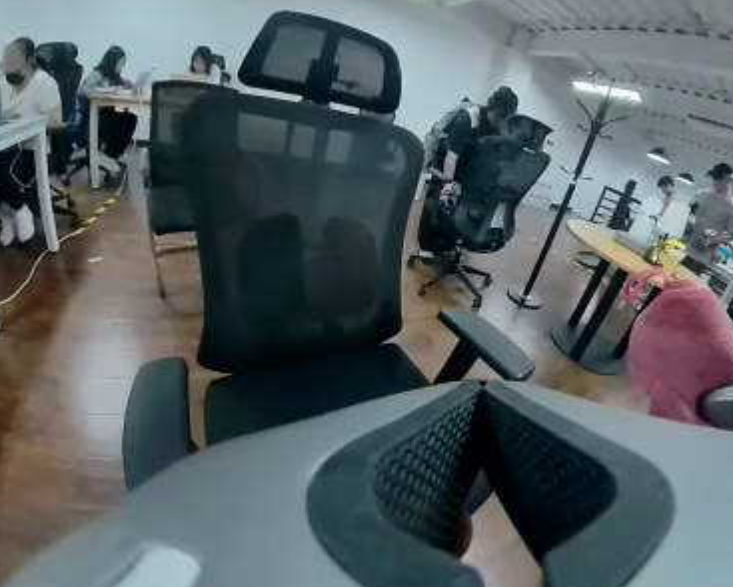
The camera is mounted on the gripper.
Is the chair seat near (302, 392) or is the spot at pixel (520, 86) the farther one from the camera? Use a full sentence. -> Between the chair seat near (302, 392) and the spot at pixel (520, 86), the one lying at greater depth is the spot at pixel (520, 86).
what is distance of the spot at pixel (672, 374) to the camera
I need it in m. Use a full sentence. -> The spot at pixel (672, 374) appears at a camera distance of 0.125 m.
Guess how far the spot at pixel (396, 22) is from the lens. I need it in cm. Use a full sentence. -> Seen from the camera, the spot at pixel (396, 22) lies at a depth of 271.7 cm.
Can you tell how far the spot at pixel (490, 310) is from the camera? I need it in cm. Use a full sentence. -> From the viewpoint of this photo, the spot at pixel (490, 310) is 178.7 cm away.
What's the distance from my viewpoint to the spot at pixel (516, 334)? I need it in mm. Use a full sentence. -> The depth of the spot at pixel (516, 334) is 1618 mm.
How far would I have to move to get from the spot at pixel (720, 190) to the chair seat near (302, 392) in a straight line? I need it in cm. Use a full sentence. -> As the crow flies, the spot at pixel (720, 190) to the chair seat near (302, 392) is 294.8 cm.
